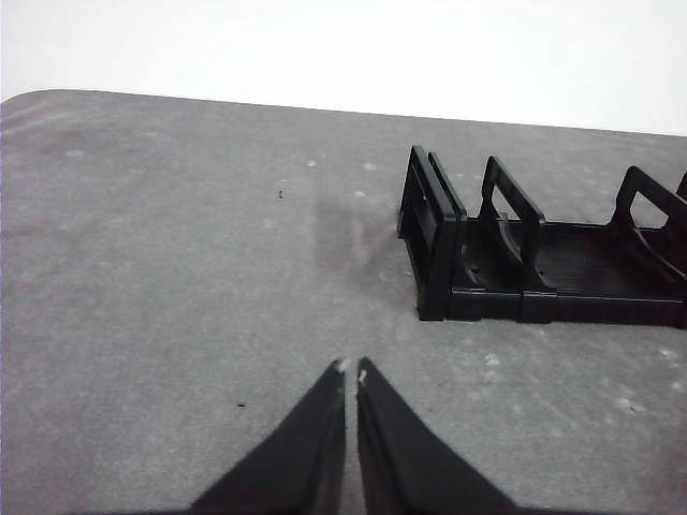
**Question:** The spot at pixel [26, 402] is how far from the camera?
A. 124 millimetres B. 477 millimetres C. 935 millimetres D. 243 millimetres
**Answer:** D. 243 millimetres

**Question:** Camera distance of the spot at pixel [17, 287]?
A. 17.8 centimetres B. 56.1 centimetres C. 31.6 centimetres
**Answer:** C. 31.6 centimetres

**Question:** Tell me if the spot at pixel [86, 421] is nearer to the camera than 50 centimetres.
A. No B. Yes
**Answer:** B. Yes

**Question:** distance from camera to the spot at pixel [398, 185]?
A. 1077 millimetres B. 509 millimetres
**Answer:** B. 509 millimetres

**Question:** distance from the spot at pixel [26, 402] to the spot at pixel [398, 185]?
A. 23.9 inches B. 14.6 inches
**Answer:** B. 14.6 inches

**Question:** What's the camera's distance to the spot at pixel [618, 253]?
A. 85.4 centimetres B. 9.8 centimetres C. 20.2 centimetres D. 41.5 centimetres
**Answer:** D. 41.5 centimetres

